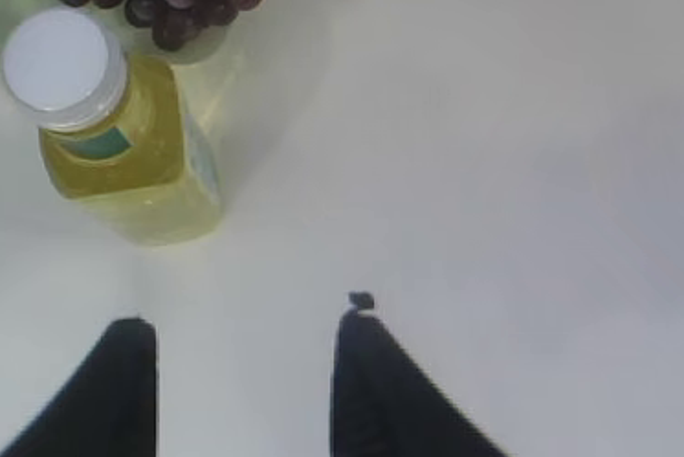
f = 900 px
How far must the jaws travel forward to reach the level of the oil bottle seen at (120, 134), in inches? 8.7in more.
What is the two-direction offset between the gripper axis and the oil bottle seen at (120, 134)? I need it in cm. Go 4.5cm left and 4.3cm down.
